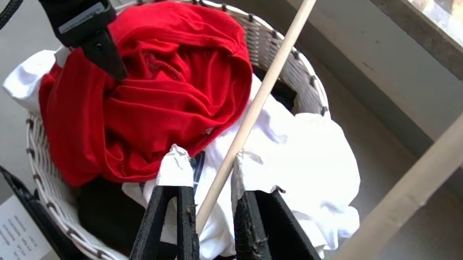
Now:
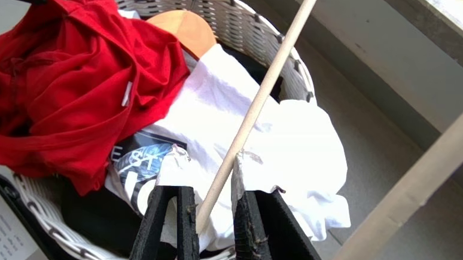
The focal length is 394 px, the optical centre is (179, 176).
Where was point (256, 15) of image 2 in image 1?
[274, 32]
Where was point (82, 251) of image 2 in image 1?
[99, 252]
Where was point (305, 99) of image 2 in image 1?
[320, 113]
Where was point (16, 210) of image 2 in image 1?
[31, 211]
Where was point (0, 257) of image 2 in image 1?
[14, 257]
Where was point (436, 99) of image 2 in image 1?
[442, 119]
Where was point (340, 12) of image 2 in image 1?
[350, 32]
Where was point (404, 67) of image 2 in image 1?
[411, 87]
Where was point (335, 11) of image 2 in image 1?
[345, 30]
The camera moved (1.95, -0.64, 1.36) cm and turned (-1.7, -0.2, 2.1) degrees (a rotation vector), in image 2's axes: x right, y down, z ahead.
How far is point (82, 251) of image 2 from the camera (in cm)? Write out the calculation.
Match in image 1: (99, 252)
Lens distortion: small
Corrected for the turn = (99, 252) rotated by (1.7, 0.2, -2.1) degrees = (103, 243)
Parallax in x = 103 - 82 = 21 px
Pixels from centre = 103 - 179 = -76 px
Depth = (focal length * move right - pixels from centre * move ahead) / parallax = (394 * 1.95 - (-76) * 1.36) / 21 = (768.3 - (-103.36)) / 21 = 871.66 / 21 = 41.5 cm
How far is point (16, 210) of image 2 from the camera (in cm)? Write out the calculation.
Match in image 1: (31, 211)
Lens distortion: small
Corrected for the turn = (31, 211) rotated by (1.7, 0.2, -2.1) degrees = (34, 205)
Parallax in x = 34 - 16 = 18 px
Pixels from centre = 34 - 179 = -145 px
Depth = (focal length * move right - pixels from centre * move ahead) / parallax = (394 * 1.95 - (-145) * 1.36) / 18 = (768.3 - (-197.2)) / 18 = 965.5 / 18 = 53.6 cm
